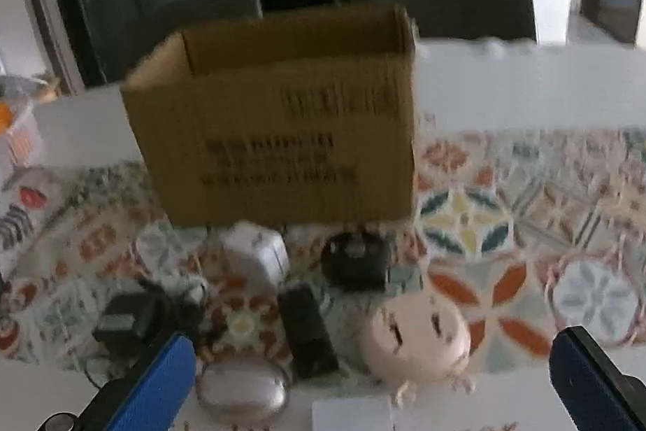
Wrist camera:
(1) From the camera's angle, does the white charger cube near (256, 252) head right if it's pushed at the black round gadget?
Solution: Yes.
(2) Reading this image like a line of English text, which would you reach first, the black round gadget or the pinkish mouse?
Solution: The pinkish mouse.
